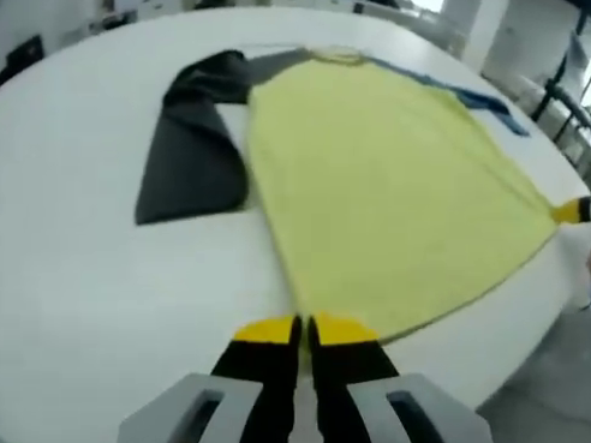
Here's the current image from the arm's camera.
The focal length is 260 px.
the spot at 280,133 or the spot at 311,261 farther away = spot at 280,133
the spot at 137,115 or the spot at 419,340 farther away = spot at 137,115
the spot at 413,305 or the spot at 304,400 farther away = spot at 413,305
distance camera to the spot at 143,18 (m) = 1.294
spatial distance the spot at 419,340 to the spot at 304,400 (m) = 0.078
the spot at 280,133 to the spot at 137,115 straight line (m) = 0.173
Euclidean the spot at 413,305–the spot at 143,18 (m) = 2.439
